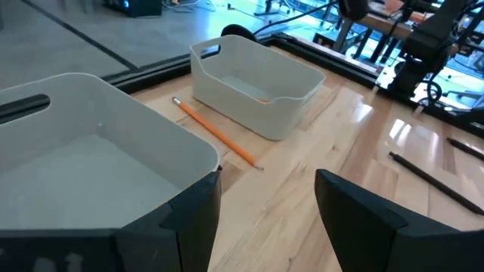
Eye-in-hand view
Q1. From the tips of the fingers, how far forward along the approach axis is the black pen @ (404, 162)? (in meters)
A1. Roughly 0.261 m

Q2. From the tips of the fingers, how far forward along the approach axis is the orange pencil @ (244, 154)? (in meters)
A2. Roughly 0.206 m

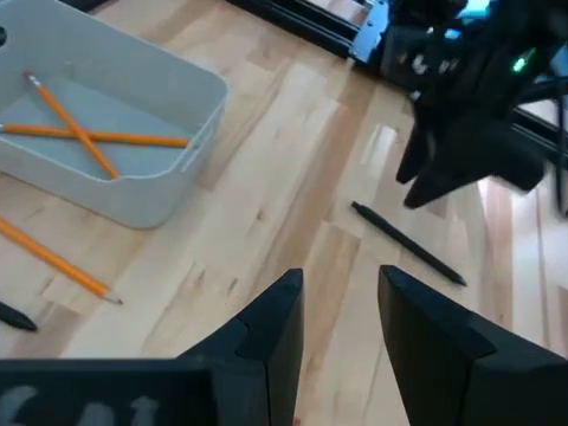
Q3. From the tips of the fingers, how far forward along the approach axis is the black pen @ (367, 213)? (in meters)
A3. Roughly 0.284 m

Q4. From the tips of the fingers, how far forward along the approach axis is the orange pencil @ (20, 129)? (in meters)
A4. Roughly 0.241 m

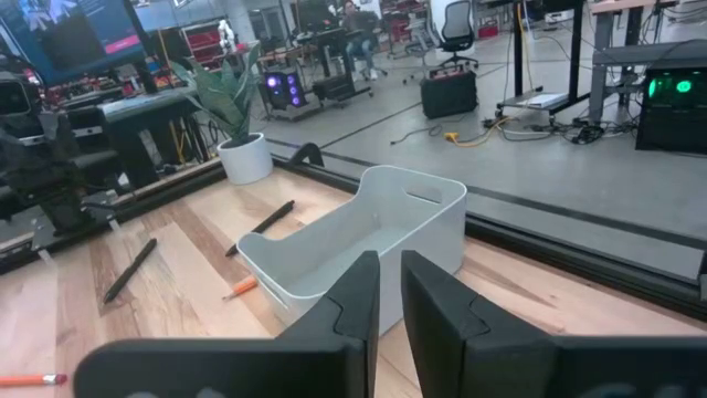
Q5. From the tips of the fingers, how far forward along the approach axis is the orange pencil @ (35, 379)? (in meters)
A5. Roughly 0.163 m

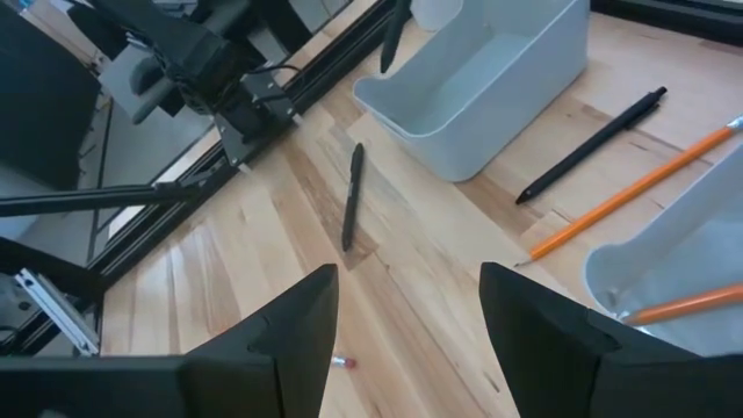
Q6. From the tips of the fingers, how far forward along the approach axis is the orange pencil @ (718, 137)? (in meters)
A6. Roughly 0.165 m

